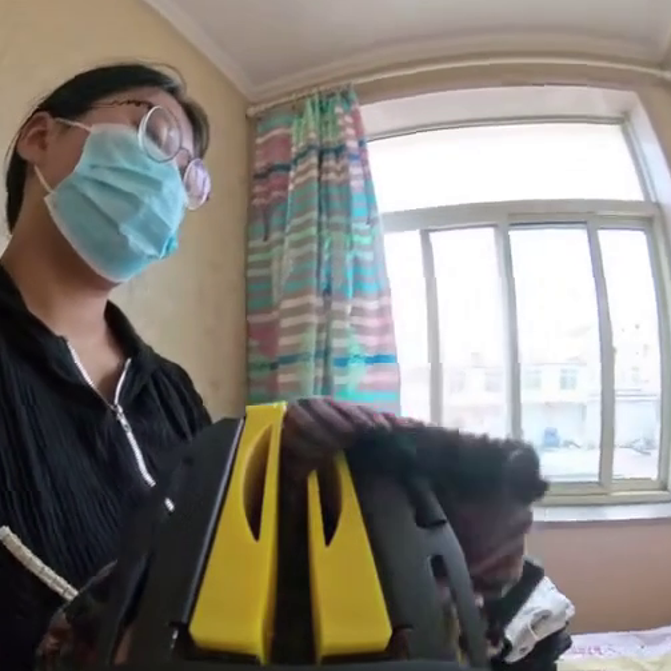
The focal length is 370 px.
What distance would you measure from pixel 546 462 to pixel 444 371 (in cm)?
68.7

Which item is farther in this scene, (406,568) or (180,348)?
(180,348)

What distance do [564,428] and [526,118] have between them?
1.767m

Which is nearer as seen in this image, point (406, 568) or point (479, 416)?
point (406, 568)

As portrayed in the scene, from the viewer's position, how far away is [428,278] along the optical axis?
1958 millimetres

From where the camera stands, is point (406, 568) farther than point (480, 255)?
No

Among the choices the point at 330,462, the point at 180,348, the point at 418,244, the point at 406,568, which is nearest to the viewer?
the point at 406,568

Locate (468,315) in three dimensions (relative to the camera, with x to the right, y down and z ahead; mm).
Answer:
(684, -118, 1873)

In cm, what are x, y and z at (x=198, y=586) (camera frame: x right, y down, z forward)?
(-2.5, 4.6, 5.5)

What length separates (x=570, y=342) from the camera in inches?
66.34

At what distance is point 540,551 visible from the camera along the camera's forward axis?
4.253ft

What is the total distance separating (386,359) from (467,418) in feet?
1.807

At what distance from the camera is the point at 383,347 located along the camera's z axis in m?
1.652

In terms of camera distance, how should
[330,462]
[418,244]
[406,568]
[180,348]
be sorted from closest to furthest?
[406,568] < [330,462] < [180,348] < [418,244]

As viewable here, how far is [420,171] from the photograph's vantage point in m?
2.100

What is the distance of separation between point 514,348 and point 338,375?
2.933 ft

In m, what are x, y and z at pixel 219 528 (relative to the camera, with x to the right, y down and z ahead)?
(-0.024, 0.040, 0.067)

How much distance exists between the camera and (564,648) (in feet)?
2.241

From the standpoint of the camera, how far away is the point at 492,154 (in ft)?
6.546

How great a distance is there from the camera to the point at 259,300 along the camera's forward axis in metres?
1.872

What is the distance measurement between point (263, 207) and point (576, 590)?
2405 millimetres

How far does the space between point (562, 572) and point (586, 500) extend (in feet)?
1.271

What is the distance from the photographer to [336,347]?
64.42 inches
